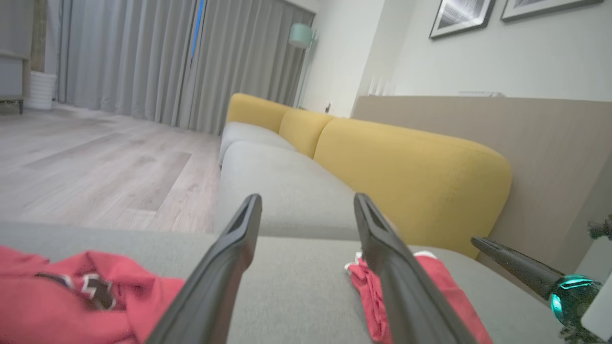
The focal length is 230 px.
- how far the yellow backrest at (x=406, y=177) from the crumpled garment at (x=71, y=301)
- around 0.89m
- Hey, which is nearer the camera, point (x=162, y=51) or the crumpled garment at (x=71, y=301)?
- the crumpled garment at (x=71, y=301)
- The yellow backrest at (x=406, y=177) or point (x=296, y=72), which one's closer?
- the yellow backrest at (x=406, y=177)
